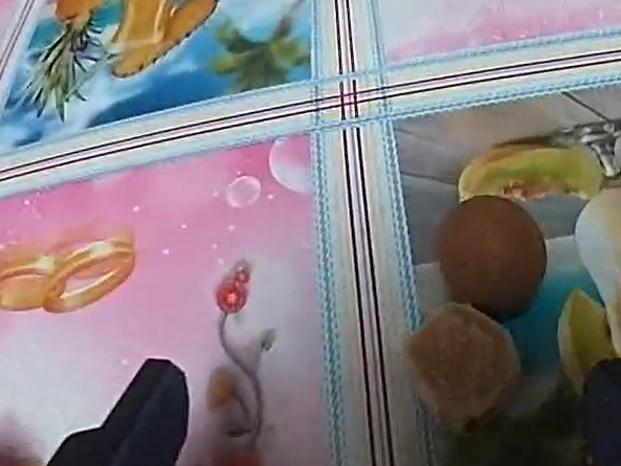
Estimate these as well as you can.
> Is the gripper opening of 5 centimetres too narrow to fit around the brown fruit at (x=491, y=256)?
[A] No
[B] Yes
A
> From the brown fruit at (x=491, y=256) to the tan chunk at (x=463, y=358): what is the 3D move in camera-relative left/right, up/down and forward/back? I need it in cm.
left 0.7 centimetres / down 2.0 centimetres / back 0.7 centimetres
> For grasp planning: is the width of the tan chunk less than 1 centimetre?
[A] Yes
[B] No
B
